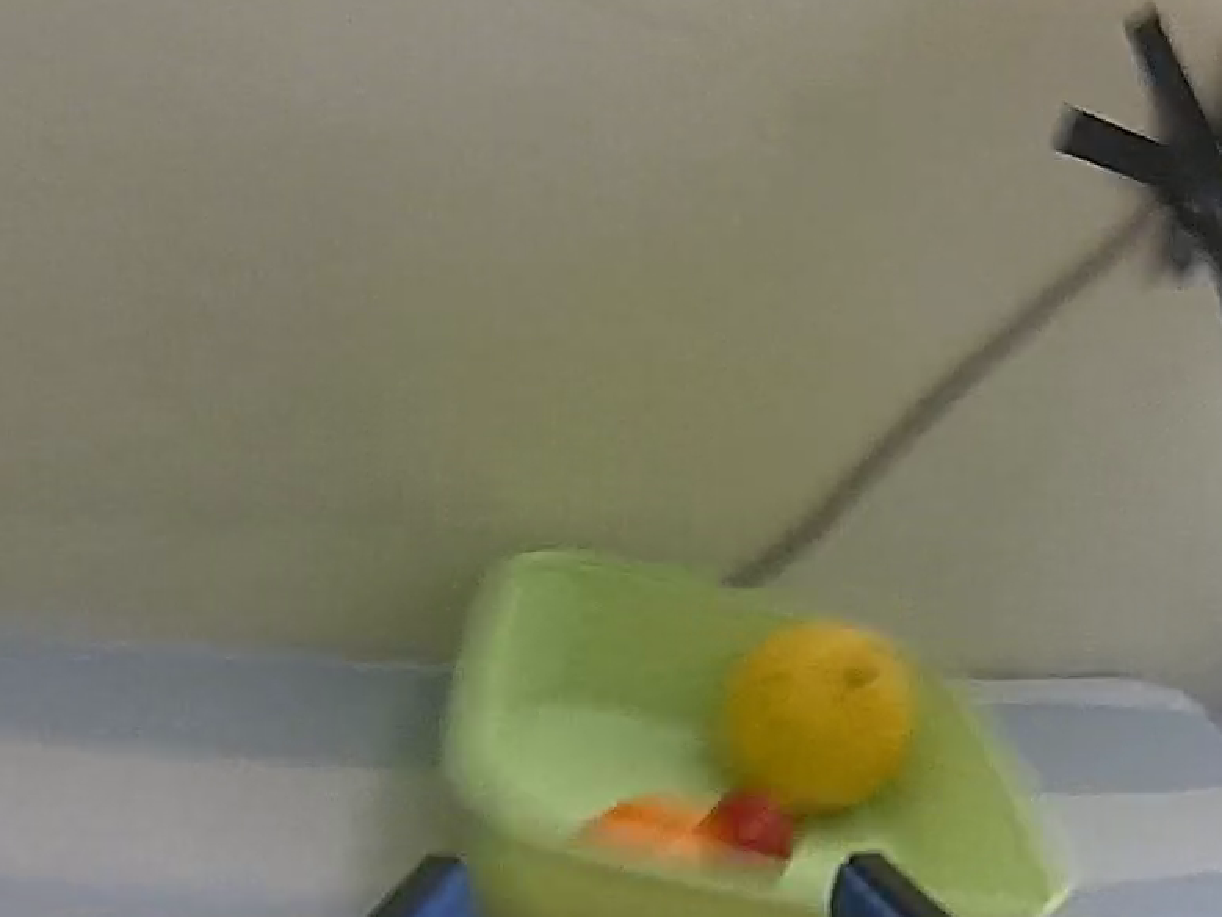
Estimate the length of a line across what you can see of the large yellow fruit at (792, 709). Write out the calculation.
Real span ≈ 6.7 cm
Edge pixels: (723, 682), (910, 755)
Span in pixels = √((910 - 723)² + (755 - 682)²) = 201 px
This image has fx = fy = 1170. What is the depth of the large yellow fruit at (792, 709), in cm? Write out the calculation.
Depth = focal length × real span / span in pixels = 1170 × 6.7 / 201 = 39.0 cm
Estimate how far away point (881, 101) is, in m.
0.367
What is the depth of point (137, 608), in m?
0.365
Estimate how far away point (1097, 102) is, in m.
0.398
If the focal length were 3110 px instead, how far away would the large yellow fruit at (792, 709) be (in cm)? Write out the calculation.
Depth = focal length × real span / span in pixels = 3110 × 6.7 / 201 = 103.7 cm
